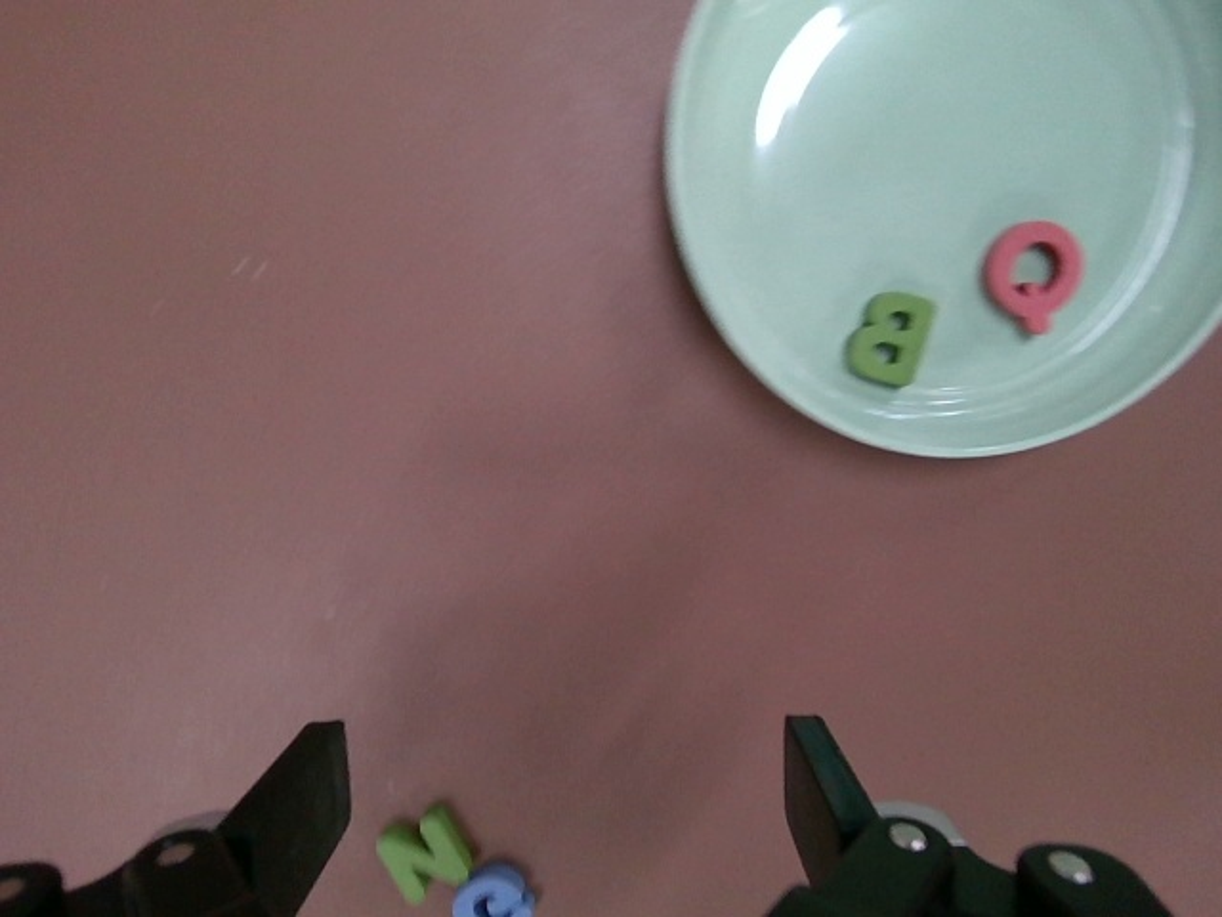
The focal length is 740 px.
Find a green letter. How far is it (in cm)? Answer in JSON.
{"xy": [888, 344], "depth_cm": 26.1}
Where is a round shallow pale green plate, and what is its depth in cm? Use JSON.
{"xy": [860, 144], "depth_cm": 25.3}
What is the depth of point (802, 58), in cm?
24.7
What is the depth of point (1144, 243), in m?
0.26
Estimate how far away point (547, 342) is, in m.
0.27
